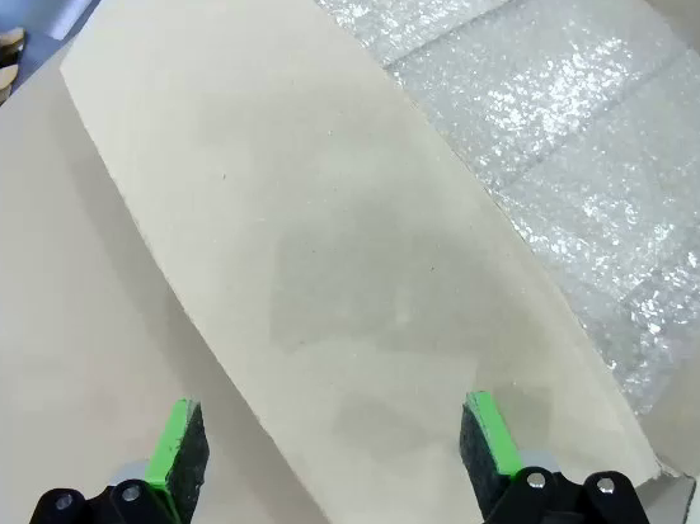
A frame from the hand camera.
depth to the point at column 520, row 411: 144 millimetres.
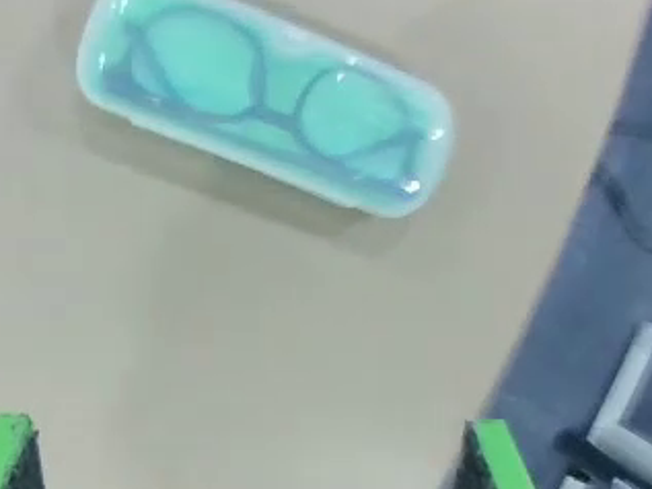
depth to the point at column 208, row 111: 293 millimetres.
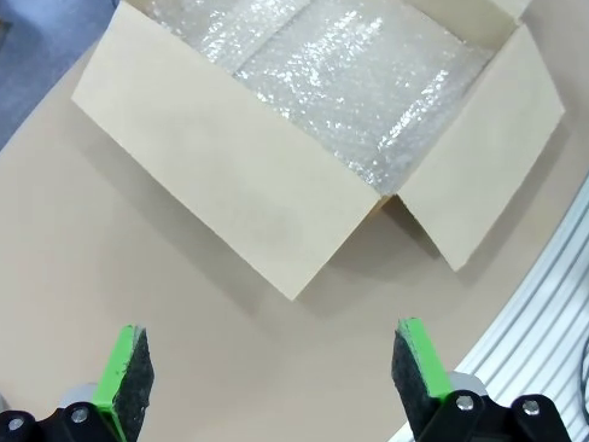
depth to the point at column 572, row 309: 586 millimetres.
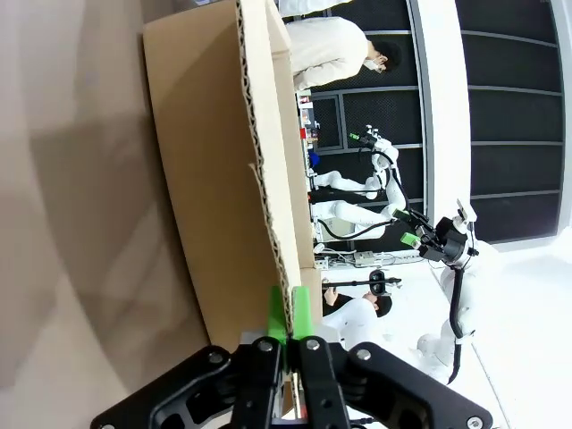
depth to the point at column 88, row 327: 143 millimetres.
